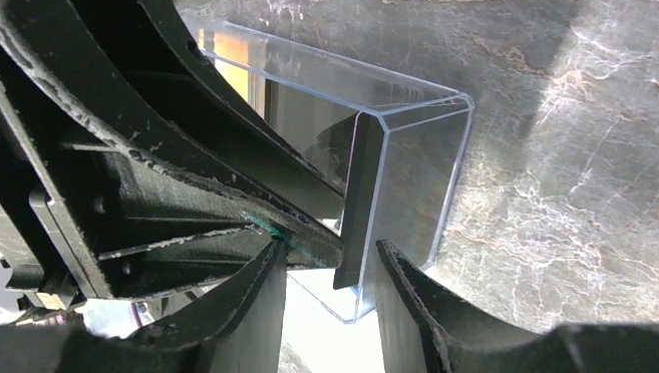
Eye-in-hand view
- What's the z-distance of pixel (3,105) from the camera (centimetres)? Just the number.
= 9.3
- From the camera, how far is pixel (58,139) (centimetres)? Just the number.
= 10.9
- Distance of pixel (243,135) relative to pixel (58,139) (centimetres)? Just the number.
= 5.9
- Where along the depth axis is pixel (360,38), counting from the camera (centimetres)? Just the number.
= 21.8
- Camera-to-pixel (165,126) range (centimetres)? Just the number.
= 12.0
